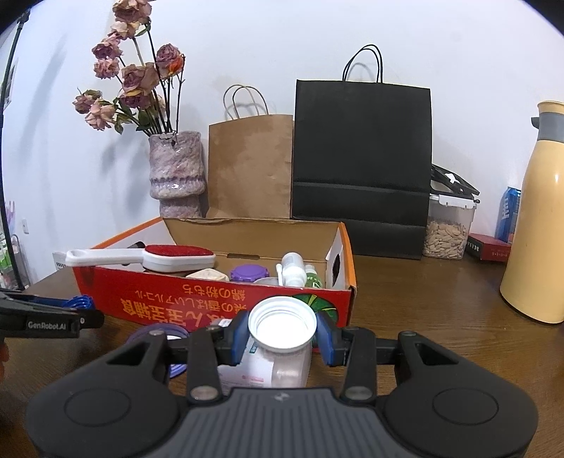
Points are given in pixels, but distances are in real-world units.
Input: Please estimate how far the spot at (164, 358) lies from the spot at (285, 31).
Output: About 0.669 m.
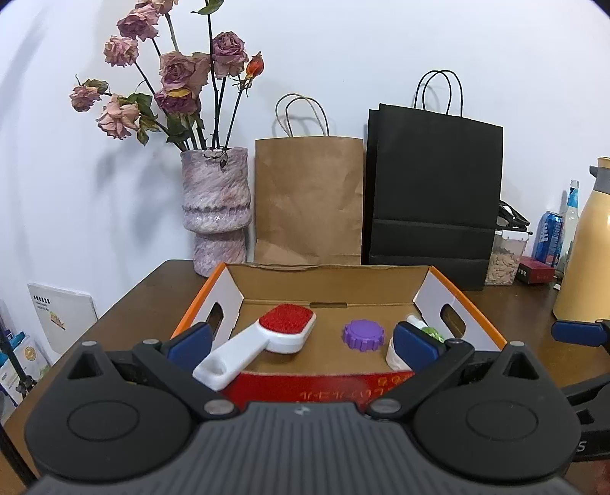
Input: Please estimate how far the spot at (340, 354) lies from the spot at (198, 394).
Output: About 0.291 m.
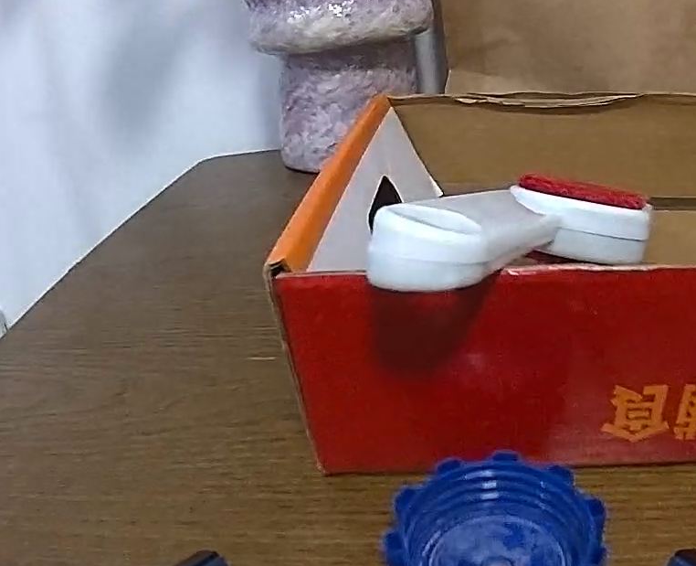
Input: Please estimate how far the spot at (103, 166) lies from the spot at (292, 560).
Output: About 0.572 m.
